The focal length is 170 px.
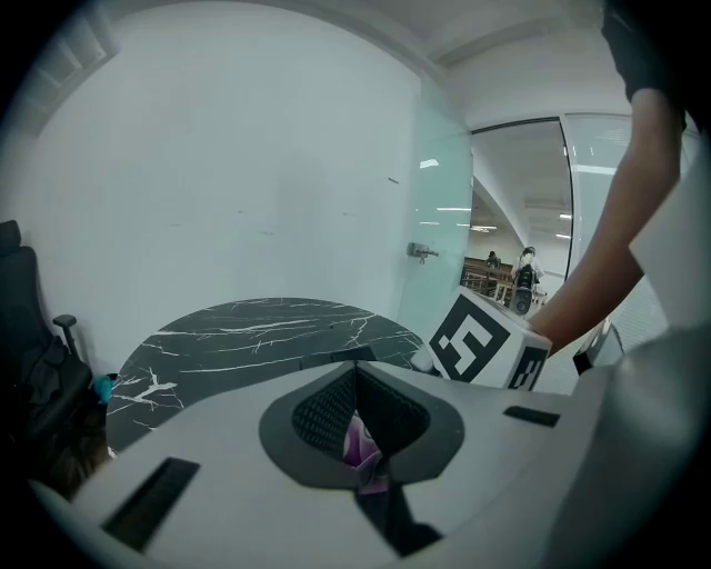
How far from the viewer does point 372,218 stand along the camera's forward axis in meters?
0.909

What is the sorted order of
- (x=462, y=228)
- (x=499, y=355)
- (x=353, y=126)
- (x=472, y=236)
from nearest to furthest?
1. (x=499, y=355)
2. (x=353, y=126)
3. (x=462, y=228)
4. (x=472, y=236)

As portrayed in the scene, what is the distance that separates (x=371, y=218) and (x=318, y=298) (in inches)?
20.77

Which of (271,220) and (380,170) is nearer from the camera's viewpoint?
(271,220)

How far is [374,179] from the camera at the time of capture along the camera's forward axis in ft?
2.828

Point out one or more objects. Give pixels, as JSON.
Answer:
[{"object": "small purple scrap", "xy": [359, 441]}]

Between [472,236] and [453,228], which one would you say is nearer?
[453,228]

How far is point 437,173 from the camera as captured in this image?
3.541 feet

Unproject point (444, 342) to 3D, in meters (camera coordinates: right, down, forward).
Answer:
(0.070, 0.047, 0.116)

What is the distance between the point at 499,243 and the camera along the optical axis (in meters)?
3.668

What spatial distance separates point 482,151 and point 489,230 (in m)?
3.046

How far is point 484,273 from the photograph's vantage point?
139.35 inches

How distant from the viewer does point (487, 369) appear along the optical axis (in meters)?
0.076

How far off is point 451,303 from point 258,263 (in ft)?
2.435

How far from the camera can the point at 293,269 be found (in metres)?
0.754

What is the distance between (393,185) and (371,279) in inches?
23.56

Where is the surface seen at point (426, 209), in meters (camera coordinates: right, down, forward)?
(0.515, -0.521, 1.098)

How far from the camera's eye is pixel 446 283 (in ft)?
4.422
